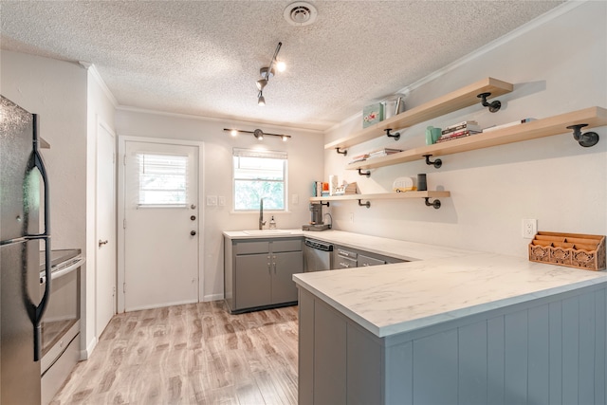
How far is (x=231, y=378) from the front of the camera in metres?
2.03

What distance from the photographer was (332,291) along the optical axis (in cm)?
113

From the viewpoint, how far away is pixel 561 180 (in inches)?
64.9

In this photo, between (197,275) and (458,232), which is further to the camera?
(197,275)

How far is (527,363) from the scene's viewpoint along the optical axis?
1.13 metres

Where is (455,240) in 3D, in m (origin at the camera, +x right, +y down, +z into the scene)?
(1.20, 0.30, 2.28)

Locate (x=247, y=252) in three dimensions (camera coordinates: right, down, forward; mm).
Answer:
(-634, 565, 3258)

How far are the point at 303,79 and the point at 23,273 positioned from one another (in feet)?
7.40

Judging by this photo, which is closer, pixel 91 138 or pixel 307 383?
pixel 307 383

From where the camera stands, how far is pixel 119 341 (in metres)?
2.56

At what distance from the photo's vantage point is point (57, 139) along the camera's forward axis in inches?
87.0

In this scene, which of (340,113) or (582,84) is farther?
(340,113)

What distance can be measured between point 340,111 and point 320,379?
114 inches

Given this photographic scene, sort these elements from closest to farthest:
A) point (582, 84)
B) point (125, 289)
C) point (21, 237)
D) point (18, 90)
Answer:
point (21, 237) < point (582, 84) < point (18, 90) < point (125, 289)

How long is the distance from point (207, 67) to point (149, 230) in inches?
80.6

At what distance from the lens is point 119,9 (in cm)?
165

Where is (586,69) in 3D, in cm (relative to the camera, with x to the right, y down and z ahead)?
(152, -71, 156)

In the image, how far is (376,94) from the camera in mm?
2914

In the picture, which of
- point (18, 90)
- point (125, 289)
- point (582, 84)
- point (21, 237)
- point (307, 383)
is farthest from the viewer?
point (125, 289)

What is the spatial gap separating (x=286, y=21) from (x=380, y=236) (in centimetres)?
222

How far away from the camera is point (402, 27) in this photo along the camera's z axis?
1.82 m

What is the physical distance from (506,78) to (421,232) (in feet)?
4.35

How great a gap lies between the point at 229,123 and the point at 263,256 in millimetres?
1793
